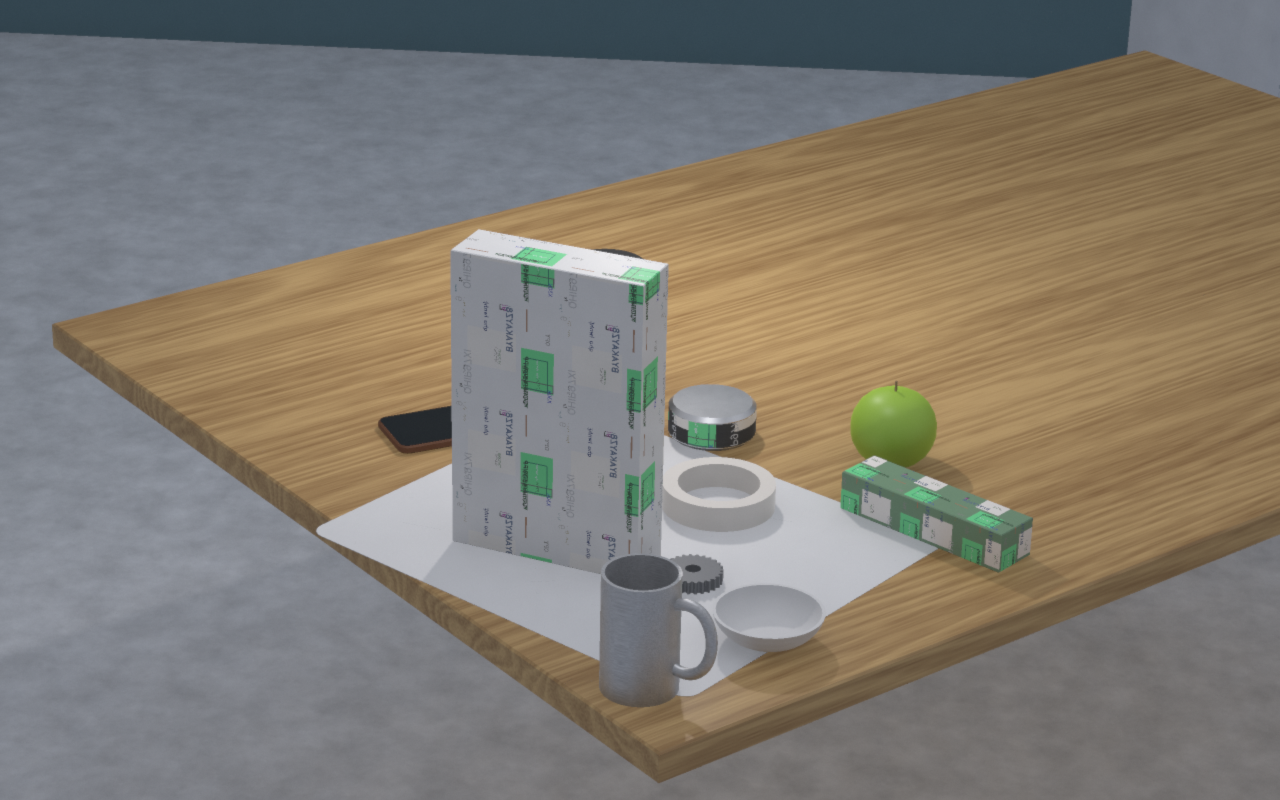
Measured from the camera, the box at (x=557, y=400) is 2.5 metres away.
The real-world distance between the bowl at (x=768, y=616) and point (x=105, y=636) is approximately 1.4 metres.
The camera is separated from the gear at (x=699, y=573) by 2.5 metres.
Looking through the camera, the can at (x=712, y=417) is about 2.7 metres away.
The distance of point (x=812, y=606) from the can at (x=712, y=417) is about 0.3 metres.
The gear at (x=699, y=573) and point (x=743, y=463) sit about 0.2 metres from each other.
